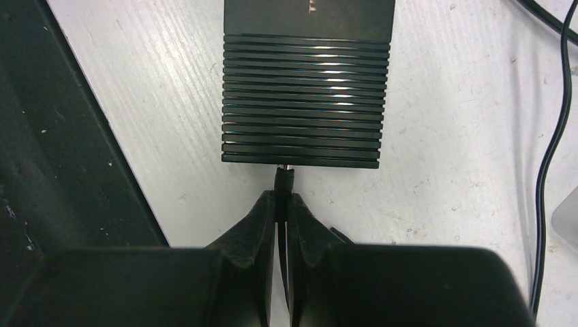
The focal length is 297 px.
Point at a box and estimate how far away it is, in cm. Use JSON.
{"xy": [307, 95], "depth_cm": 11.5}
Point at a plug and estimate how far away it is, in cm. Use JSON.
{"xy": [284, 178], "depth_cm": 13.4}
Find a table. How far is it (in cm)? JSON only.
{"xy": [443, 136], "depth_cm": 14.8}
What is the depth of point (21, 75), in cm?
13.8
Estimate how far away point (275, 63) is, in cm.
11.2
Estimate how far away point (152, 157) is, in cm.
14.7
